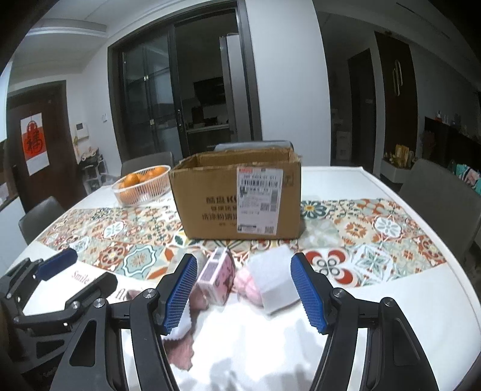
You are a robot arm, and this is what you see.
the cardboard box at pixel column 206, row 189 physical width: 22.5 centimeters
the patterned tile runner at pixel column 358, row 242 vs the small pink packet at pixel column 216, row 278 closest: The small pink packet
